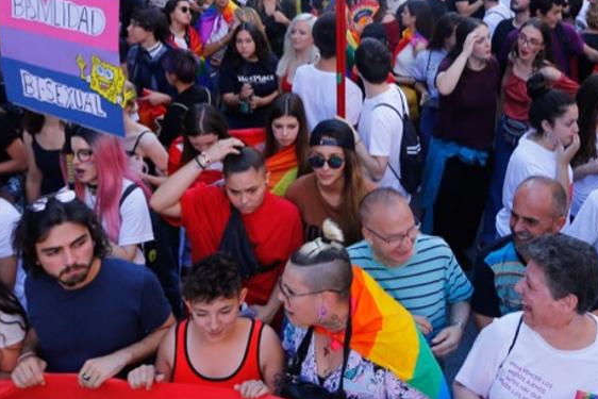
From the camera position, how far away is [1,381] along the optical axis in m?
3.03

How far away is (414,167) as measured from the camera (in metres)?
4.58

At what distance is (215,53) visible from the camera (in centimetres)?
671

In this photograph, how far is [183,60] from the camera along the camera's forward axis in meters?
5.31

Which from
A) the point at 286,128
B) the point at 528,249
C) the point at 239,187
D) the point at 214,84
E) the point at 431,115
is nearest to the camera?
the point at 528,249

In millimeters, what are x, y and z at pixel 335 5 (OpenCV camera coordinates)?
(221, -1156, 4042)

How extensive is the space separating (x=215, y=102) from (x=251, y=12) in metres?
0.96

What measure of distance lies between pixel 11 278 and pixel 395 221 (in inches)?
76.6

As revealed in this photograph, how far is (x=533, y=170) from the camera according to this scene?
3.61 metres

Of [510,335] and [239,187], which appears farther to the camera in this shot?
[239,187]

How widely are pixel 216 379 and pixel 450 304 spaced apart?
1.15m

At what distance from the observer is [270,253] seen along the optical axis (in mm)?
3606

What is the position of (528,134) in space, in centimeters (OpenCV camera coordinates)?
(131, -36, 378)

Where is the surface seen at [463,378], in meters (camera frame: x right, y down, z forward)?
(0.65, 0.69, 2.75)

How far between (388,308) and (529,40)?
9.04 ft

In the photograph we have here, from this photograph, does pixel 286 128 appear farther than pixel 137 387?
Yes

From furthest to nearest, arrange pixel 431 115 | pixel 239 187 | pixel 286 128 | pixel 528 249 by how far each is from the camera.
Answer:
pixel 431 115 → pixel 286 128 → pixel 239 187 → pixel 528 249

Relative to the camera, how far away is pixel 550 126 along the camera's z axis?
358 centimetres

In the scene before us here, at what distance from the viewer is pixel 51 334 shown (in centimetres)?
311

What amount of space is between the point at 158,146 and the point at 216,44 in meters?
2.58

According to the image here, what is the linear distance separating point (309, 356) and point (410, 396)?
428 millimetres

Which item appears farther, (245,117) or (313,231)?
(245,117)

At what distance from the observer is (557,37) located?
220 inches
